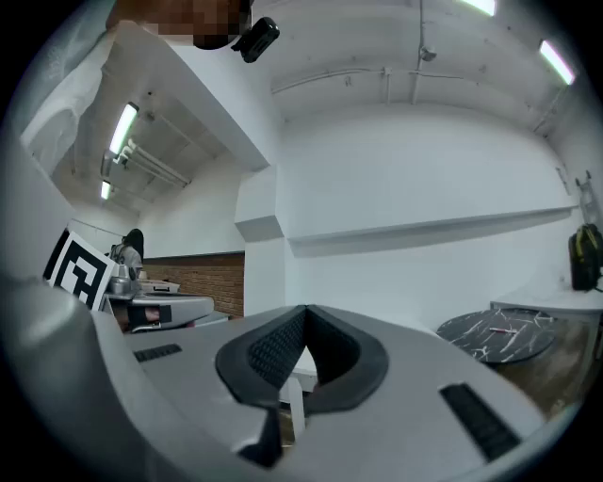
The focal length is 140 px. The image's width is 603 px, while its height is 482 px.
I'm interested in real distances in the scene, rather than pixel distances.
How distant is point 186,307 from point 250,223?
1086 millimetres

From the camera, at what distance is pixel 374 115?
1195 mm

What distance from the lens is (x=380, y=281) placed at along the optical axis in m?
1.001

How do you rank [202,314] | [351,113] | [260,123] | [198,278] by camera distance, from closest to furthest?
[202,314], [260,123], [351,113], [198,278]

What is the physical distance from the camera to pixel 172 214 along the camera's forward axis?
2115mm

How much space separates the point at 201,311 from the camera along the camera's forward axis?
0.125 metres

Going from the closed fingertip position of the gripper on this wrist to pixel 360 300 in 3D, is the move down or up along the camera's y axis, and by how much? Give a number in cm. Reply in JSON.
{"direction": "down", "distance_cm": 42.8}

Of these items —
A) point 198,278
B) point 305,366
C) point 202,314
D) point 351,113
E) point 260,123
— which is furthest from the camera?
point 198,278

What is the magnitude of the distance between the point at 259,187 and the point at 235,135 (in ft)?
1.540

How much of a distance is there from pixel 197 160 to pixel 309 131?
7.175ft

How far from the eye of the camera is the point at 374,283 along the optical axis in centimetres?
101.2

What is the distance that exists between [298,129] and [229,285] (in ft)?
6.561

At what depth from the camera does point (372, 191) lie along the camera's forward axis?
1015 millimetres

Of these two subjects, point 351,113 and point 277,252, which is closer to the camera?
point 277,252

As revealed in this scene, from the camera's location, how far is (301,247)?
50.17 inches

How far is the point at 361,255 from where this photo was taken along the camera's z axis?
1093 millimetres

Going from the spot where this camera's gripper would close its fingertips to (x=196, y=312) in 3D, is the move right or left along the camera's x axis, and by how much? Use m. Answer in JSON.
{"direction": "left", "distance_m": 0.106}

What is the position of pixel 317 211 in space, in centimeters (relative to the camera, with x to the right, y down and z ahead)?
(10.1, -22.3, 112.4)

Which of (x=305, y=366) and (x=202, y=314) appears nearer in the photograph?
(x=202, y=314)

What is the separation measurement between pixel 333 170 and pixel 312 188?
248 millimetres

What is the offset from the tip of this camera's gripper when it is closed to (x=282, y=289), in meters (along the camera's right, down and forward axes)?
(-0.162, 0.329, 0.930)

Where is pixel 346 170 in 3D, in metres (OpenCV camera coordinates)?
(0.359, -0.588, 1.130)

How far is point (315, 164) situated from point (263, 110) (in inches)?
30.80

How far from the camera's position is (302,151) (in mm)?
1339

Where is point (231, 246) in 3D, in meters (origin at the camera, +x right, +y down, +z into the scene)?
(-0.760, 0.074, 1.383)

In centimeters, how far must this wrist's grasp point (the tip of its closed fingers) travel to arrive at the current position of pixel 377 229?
105.1

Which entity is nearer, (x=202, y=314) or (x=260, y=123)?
(x=202, y=314)
